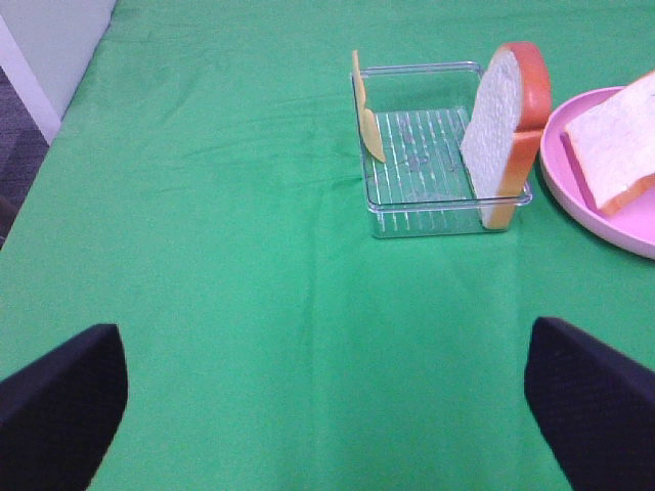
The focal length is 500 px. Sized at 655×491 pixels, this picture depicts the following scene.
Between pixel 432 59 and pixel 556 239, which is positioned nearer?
pixel 556 239

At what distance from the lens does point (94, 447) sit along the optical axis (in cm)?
10.5

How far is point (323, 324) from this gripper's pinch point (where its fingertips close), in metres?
0.278

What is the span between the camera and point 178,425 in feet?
1.150

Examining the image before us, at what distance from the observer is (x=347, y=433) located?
1.125 feet

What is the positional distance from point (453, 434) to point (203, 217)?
0.913ft

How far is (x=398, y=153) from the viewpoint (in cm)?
51.1

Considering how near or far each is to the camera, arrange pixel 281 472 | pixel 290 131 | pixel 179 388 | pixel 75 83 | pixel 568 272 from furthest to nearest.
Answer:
pixel 75 83 > pixel 290 131 > pixel 568 272 > pixel 179 388 > pixel 281 472

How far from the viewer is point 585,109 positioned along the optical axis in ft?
1.689

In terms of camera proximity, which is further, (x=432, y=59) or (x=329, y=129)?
(x=432, y=59)

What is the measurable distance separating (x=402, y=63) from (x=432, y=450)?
1.443ft

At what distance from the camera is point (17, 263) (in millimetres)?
442

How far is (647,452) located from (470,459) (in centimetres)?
27.8

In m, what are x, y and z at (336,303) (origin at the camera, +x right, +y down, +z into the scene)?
(0.008, 0.065, 0.406)

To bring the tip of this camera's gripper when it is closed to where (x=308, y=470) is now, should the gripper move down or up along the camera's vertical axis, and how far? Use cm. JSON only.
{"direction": "down", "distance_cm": 12.8}

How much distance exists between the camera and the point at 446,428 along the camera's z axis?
342mm

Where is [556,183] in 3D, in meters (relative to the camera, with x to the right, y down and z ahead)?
(0.203, -0.035, 0.448)

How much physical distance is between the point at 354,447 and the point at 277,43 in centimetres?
49.5

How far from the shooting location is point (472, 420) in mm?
345

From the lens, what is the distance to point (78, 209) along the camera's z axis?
18.87 inches

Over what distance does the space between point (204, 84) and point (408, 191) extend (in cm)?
28.5

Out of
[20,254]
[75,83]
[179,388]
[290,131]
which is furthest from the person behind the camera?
[75,83]

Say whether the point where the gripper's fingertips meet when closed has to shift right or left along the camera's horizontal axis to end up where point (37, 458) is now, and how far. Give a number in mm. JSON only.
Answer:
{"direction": "left", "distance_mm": 49}

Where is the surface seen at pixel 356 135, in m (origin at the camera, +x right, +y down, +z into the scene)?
(0.033, -0.092, 0.533)

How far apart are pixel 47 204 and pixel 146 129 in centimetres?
12.7

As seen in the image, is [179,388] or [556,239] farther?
[556,239]

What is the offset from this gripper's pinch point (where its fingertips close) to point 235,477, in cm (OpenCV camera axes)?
(-5.8, 13.2, 20.8)
